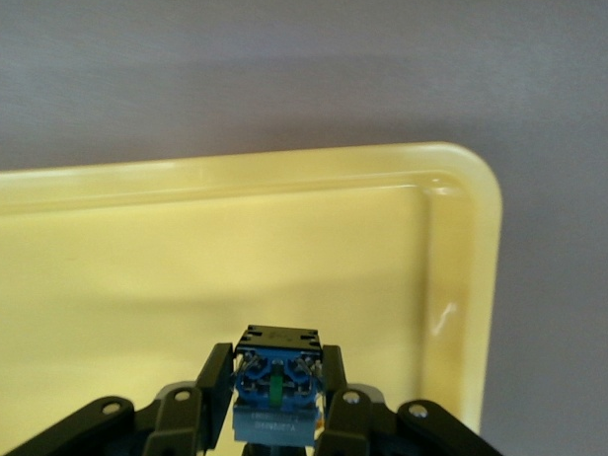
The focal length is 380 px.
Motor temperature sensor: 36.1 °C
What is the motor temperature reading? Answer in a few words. 36.1 °C
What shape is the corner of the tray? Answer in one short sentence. The corner of the tray is rounded.
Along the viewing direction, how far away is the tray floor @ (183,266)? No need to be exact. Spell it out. Eight inches.
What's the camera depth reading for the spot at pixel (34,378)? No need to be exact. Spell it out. Eight inches.
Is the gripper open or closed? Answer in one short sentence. The gripper is closed around an object.
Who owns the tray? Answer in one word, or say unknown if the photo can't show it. Unknown
